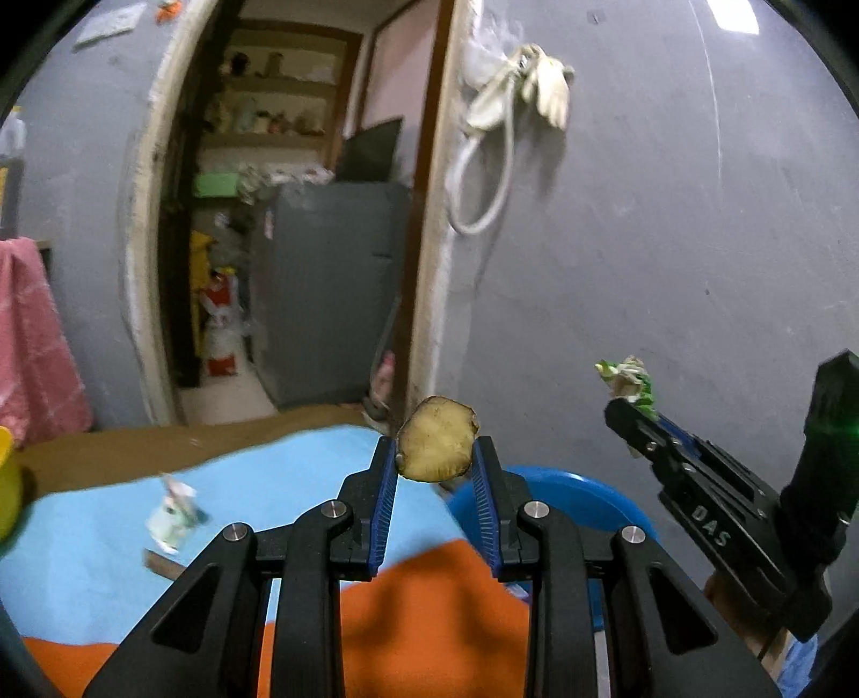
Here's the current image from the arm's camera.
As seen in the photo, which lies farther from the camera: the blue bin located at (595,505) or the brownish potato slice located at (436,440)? blue bin
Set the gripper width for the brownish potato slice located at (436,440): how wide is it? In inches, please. 1.1
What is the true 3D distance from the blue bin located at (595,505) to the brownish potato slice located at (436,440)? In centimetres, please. 40.3
